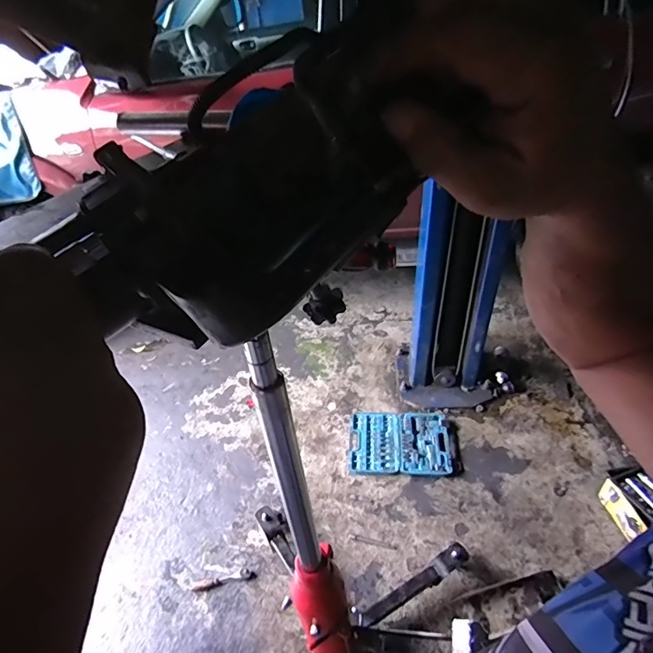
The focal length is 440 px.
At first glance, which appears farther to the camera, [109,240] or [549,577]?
[549,577]

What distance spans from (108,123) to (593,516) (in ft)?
7.95

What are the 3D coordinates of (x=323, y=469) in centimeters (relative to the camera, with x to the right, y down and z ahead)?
(-1.3, 54.7, 168.7)

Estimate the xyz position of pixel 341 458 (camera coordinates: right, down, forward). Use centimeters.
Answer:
(5.9, 50.9, 170.6)

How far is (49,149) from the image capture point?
184.9cm

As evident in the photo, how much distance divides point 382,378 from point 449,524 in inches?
27.29

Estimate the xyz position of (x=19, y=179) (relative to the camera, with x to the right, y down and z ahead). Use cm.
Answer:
(-131.0, -62.4, 188.3)

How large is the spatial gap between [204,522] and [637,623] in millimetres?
1586

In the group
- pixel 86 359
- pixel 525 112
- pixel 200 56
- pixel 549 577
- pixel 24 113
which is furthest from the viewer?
pixel 200 56

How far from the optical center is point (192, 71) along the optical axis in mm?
2118

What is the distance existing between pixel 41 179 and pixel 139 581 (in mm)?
1655

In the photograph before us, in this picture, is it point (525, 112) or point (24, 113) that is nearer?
point (525, 112)

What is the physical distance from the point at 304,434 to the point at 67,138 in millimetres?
1563

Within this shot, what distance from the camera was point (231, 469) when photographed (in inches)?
67.85

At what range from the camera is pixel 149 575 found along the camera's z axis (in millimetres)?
1455

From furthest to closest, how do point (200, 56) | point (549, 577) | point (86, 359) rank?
1. point (200, 56)
2. point (549, 577)
3. point (86, 359)

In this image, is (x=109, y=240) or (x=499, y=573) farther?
(x=499, y=573)

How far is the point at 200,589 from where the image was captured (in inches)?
55.29

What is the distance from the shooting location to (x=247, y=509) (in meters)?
1.61

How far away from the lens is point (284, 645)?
1268mm

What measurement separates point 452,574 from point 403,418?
1.917 ft

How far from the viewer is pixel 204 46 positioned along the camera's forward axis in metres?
2.03

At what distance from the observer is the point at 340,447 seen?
5.712 ft
